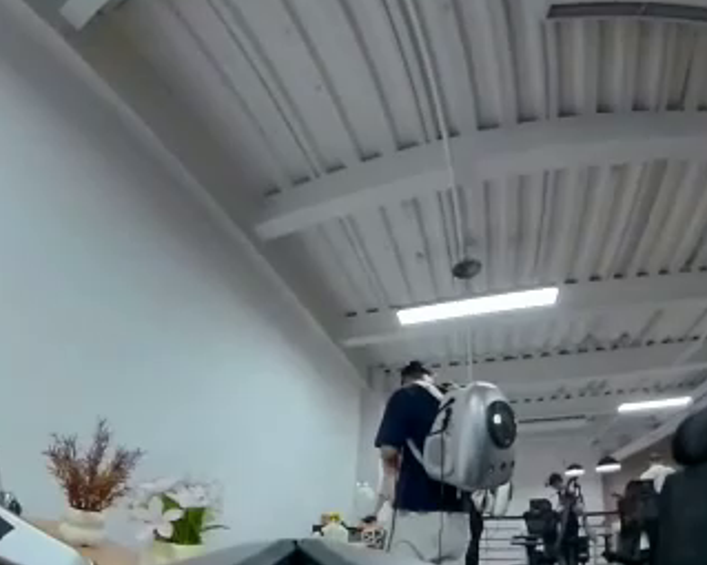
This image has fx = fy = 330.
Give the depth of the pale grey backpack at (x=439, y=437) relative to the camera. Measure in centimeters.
About 117.4 centimeters
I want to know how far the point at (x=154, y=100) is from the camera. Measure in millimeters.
About 1698 millimeters
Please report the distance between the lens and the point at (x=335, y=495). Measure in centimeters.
About 301.6 centimeters
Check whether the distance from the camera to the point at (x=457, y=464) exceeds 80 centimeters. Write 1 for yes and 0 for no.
1
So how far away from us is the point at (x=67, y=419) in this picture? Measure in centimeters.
About 97.1 centimeters
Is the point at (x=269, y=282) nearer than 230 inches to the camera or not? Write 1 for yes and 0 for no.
1
